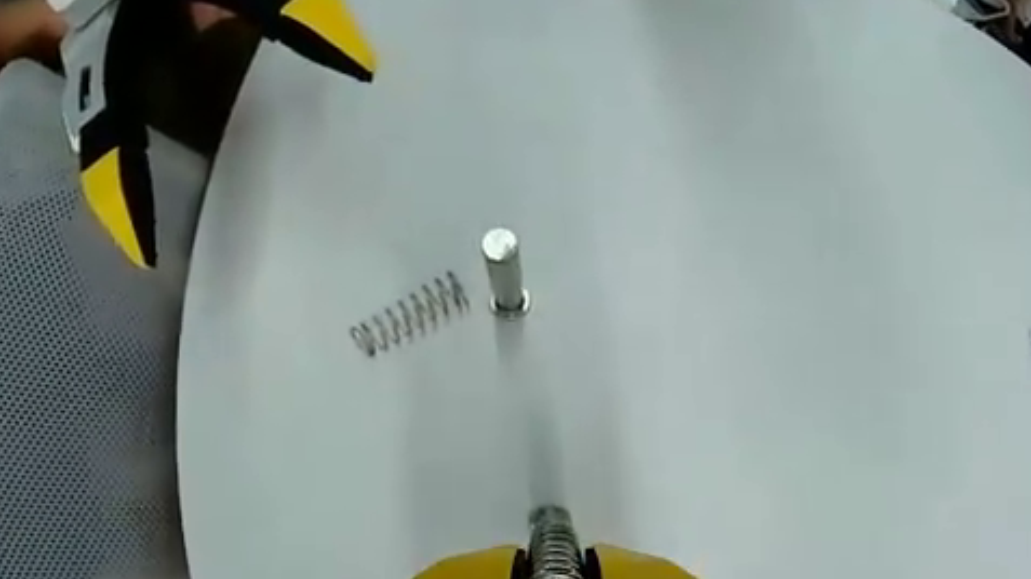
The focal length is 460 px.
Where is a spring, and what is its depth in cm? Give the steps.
Location: (416, 316)
Edge pixels: (360, 349), (462, 287)
Span in the image = √((462 − 360)² + (349 − 287)²) = 119 px
Actual span ≈ 5.3 cm
Depth = focal length × actual span ÷ span in the image = 460 × 5.3 ÷ 119 = 20.5 cm
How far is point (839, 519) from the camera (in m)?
0.17
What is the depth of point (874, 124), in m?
0.23
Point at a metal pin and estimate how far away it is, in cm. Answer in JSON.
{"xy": [511, 303], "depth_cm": 18.4}
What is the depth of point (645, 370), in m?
0.19
